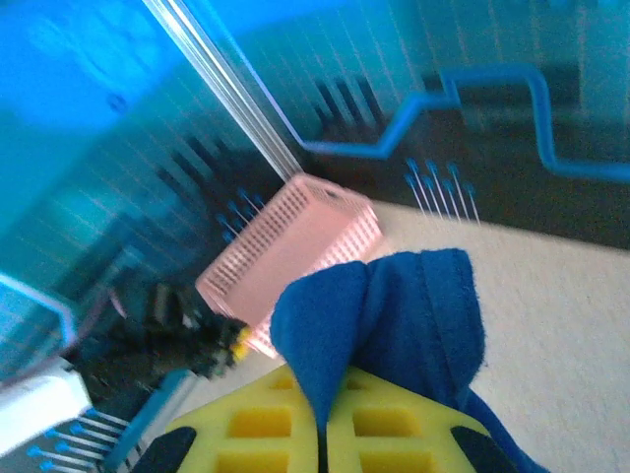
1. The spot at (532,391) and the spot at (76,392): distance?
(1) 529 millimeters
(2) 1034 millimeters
(1) 529 millimeters
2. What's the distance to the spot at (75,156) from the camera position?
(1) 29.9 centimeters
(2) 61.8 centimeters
(2) 61.8 centimeters
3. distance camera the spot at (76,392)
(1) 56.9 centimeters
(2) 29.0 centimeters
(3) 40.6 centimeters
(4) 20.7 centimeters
(3) 40.6 centimeters
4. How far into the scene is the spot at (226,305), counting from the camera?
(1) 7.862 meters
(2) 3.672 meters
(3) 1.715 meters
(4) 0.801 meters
(4) 0.801 meters
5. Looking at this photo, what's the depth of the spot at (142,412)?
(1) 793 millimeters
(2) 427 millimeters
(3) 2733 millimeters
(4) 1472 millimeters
(1) 793 millimeters
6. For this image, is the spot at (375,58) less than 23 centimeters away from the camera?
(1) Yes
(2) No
(2) No
